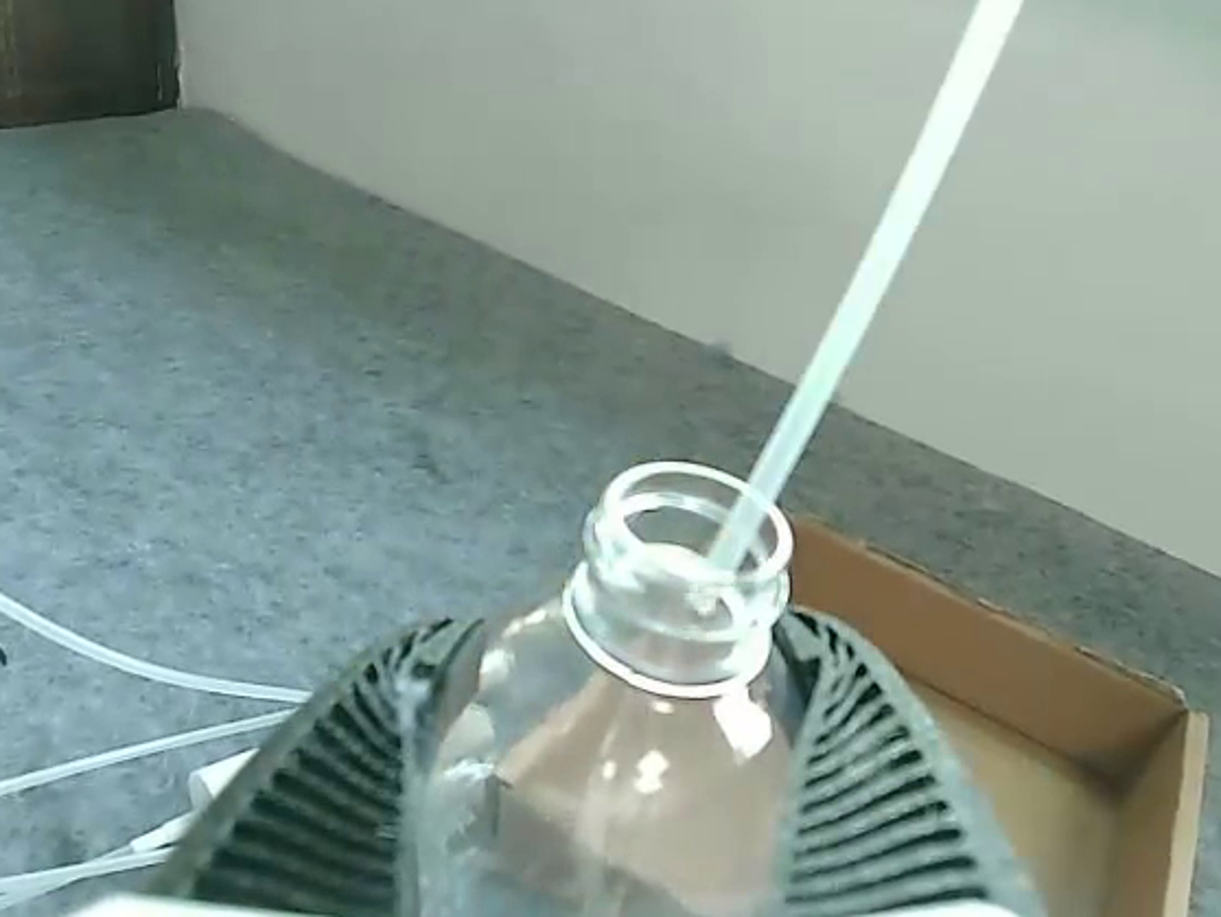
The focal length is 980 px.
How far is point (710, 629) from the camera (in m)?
0.09
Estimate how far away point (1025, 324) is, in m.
0.45
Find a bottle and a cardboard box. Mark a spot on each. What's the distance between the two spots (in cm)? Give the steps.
Bottle: at (607, 786), depth ≈ 9.5 cm
Cardboard box: at (1088, 751), depth ≈ 32.2 cm
Gap in the image plane ≈ 16.1 cm
Depth gap = 32.2 − 9.5 = 22.7 cm
Straight-line distance = √(gap in the image plane² + depth gap²) = √(16.1² + 22.7²) = 27.8 cm
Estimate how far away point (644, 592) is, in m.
0.09
